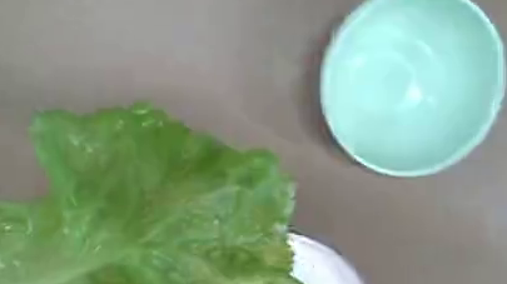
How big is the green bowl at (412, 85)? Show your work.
True span ≈ 12.0 cm
Edge pixels: (345, 148), (482, 11)
Span in the image = √((482 − 345)² + (148 − 11)²) = 194 px
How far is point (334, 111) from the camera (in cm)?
33.4
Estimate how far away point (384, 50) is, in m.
0.345
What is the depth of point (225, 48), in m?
0.346
